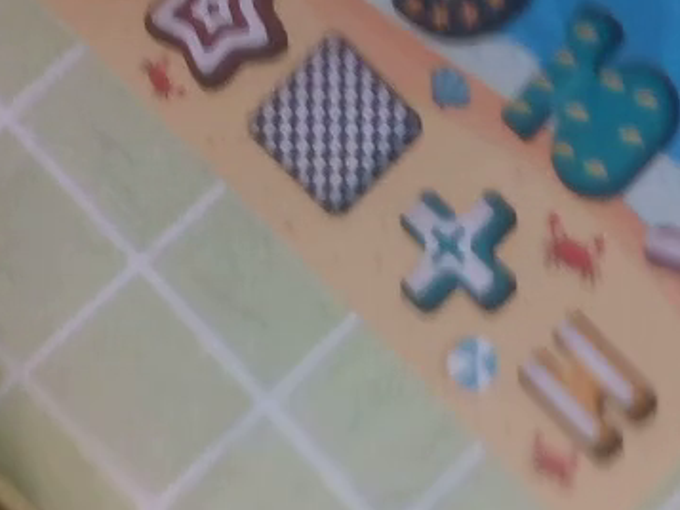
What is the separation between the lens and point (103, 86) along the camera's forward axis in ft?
0.953

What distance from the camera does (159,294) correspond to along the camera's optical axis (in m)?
0.290

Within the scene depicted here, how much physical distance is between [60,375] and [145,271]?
0.034 m

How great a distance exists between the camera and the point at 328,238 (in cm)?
29.4

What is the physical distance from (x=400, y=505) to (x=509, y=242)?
0.074 metres

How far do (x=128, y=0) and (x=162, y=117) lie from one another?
30 mm

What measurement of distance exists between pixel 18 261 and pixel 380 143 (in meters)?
0.095

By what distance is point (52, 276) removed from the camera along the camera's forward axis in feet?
0.942

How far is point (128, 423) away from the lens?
288mm

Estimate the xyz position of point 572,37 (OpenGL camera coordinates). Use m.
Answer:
(0.060, 0.057, -0.302)

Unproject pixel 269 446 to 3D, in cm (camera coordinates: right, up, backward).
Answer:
(-1.8, -4.9, -29.1)

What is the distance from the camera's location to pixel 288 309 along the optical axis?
0.960 feet

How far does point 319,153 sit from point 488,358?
0.069 m

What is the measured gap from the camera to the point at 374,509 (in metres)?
0.293

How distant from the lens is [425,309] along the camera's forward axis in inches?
11.65

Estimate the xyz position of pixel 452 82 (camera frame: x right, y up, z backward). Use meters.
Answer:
(0.029, 0.044, -0.298)

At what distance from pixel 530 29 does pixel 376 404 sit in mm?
105

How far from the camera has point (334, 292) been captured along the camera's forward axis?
0.964ft
